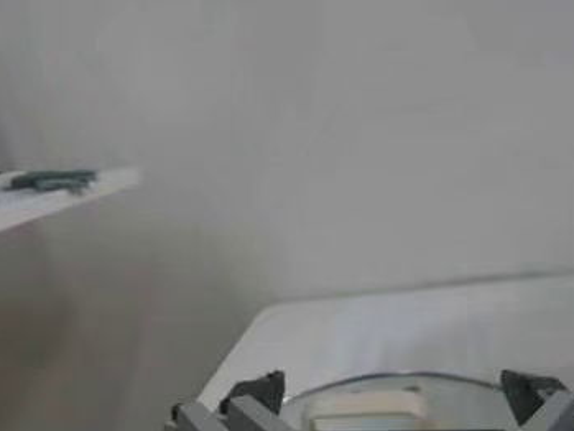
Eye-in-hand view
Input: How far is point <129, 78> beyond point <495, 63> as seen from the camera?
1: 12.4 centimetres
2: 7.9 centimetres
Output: 1: 12.4 centimetres
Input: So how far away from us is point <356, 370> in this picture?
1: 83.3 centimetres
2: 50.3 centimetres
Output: 2: 50.3 centimetres
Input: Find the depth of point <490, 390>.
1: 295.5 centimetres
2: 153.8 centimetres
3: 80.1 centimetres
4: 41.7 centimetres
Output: 4: 41.7 centimetres
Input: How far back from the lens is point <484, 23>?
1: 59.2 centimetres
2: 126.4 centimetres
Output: 1: 59.2 centimetres
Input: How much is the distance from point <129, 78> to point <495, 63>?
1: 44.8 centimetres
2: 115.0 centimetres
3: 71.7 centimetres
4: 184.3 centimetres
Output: 1: 44.8 centimetres
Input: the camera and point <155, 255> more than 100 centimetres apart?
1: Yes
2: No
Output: 2: No
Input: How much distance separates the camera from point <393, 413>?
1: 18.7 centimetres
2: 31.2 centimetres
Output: 2: 31.2 centimetres
